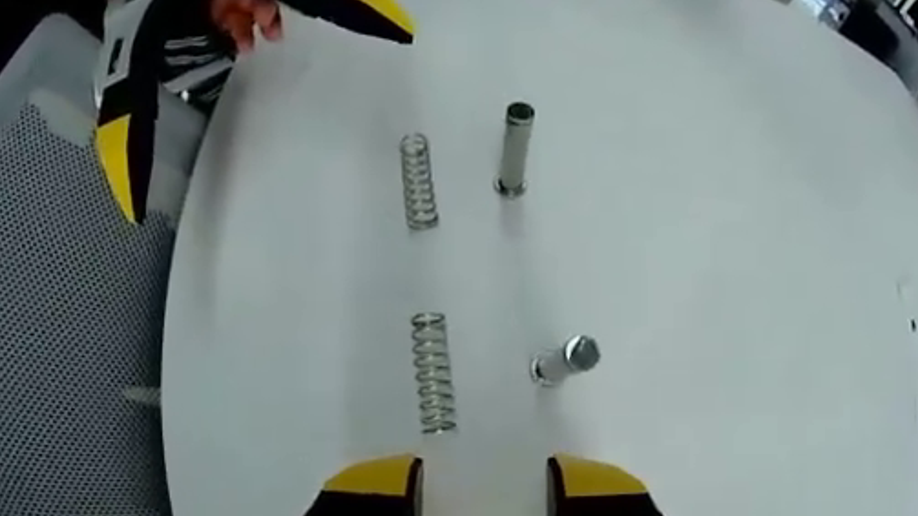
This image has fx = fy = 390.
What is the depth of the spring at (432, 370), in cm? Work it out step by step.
Real size ≈ 5.4 cm
Opposite edges: (426, 312), (440, 431)
Apparent size = sqrt((440 - 426)^2 + (431 - 312)^2) = 120 px
Depth = focal length * real size / apparent size = 390 * 5.4 / 120 = 17.6 cm
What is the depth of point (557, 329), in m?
0.173
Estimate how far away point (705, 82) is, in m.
0.231
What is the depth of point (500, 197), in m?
0.194
